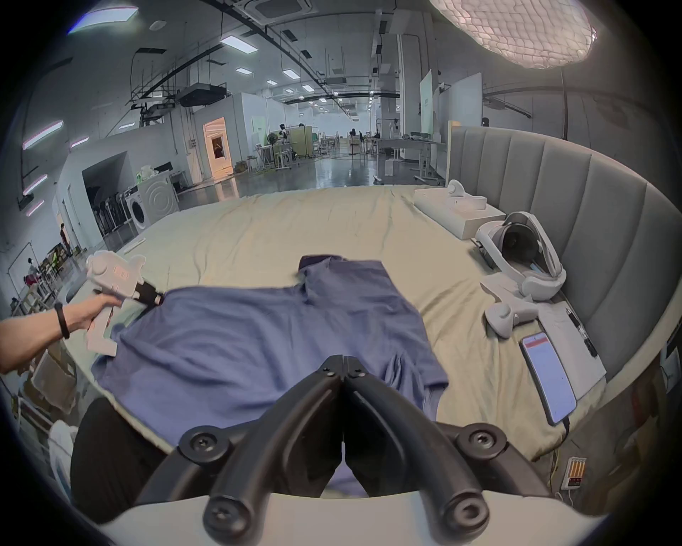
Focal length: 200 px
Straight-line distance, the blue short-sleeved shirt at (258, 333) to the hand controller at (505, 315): 406 millimeters.
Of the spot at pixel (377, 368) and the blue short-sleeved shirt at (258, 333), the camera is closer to the spot at pixel (377, 368).
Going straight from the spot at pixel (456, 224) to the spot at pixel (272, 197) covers 862 millimeters.
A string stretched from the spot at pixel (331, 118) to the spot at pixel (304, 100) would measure 1159 millimeters.
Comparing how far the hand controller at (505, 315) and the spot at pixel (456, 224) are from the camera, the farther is the spot at pixel (456, 224).
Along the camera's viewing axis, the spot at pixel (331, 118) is 5397 millimeters out.
